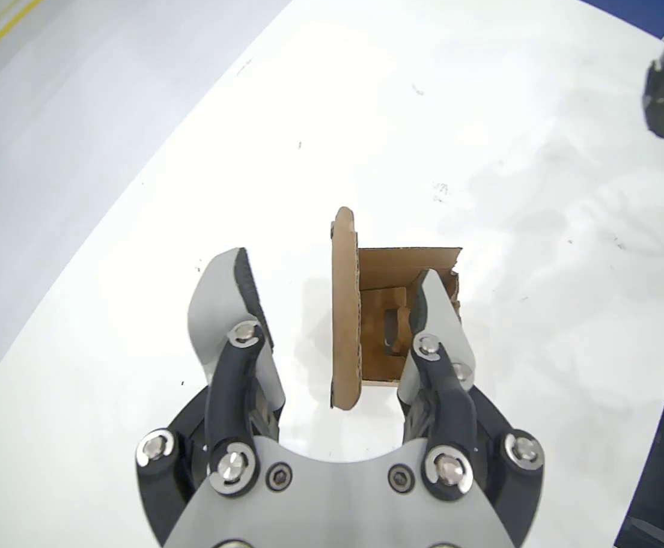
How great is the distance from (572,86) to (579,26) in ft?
0.418

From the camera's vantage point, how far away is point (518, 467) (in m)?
0.065

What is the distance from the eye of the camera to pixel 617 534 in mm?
208

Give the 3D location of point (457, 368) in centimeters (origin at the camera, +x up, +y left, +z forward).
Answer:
(-2.8, -3.7, 8.3)

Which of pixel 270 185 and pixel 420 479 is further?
pixel 270 185

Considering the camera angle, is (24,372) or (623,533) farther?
(24,372)

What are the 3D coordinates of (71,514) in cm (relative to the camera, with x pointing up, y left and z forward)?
(-21.3, 23.2, 23.0)

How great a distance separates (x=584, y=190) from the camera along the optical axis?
0.297 metres

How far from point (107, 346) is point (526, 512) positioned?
34.2 centimetres

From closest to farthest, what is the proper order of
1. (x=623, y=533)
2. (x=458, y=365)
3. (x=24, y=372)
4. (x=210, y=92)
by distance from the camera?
(x=458, y=365)
(x=623, y=533)
(x=24, y=372)
(x=210, y=92)

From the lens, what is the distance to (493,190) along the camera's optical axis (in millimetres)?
302

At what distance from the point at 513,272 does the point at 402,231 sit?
11.6 centimetres

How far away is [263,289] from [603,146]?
41.8 centimetres

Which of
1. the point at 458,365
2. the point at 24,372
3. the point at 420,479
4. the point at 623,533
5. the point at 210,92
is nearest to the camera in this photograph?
the point at 420,479

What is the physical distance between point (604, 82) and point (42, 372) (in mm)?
730

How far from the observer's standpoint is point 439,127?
0.326m

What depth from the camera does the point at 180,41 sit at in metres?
1.342

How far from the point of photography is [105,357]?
273 millimetres

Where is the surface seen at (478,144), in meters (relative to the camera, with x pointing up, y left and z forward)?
(0.146, -0.165, 0.318)

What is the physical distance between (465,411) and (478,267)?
9.56 inches

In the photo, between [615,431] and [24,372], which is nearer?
[615,431]

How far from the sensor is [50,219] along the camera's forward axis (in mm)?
1125

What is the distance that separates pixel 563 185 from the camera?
300 mm
